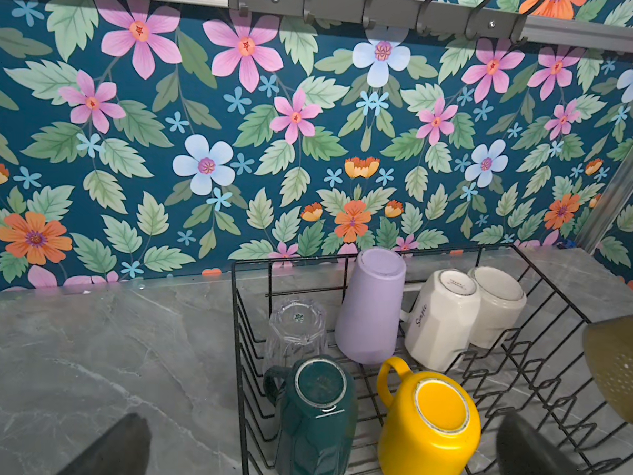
[request] Looking at this image, would you say the dark green mug seen at x=314, y=394 sits within 49 centimeters of the gripper's fingertips in a direct line?
[a] No
[b] Yes
[reply] b
[request] Quick one: is the yellow mug seen at x=430, y=437 right or left of the gripper in the frame?
[a] left
[b] right
[reply] b
